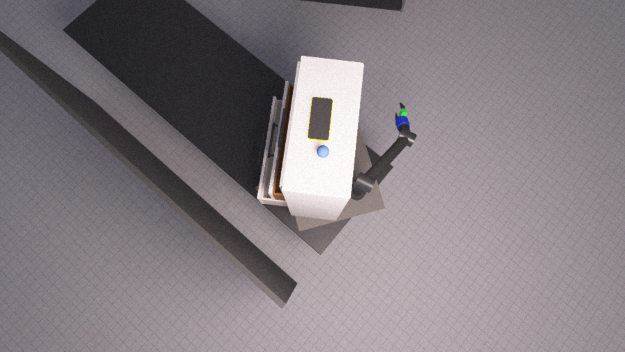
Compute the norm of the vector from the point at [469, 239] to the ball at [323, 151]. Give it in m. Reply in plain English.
The ball at [323, 151] lies at a distance from the point at [469, 239] of about 1.66 m.

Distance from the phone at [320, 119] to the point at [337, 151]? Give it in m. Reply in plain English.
The point at [337, 151] and the phone at [320, 119] are 0.13 m apart.

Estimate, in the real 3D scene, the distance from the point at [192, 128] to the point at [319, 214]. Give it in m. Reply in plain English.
The straight-line distance between the point at [192, 128] and the point at [319, 214] is 0.84 m.

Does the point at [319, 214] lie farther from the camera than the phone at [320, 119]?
yes

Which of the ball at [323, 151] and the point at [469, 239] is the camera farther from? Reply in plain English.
Between the ball at [323, 151] and the point at [469, 239], the greater distance from the camera belongs to the point at [469, 239].

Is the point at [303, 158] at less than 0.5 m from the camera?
no

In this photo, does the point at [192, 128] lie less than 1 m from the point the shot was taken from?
no

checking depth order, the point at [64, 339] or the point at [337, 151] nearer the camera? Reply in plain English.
Of the two, the point at [64, 339] and the point at [337, 151], the one nearest the camera is the point at [337, 151].

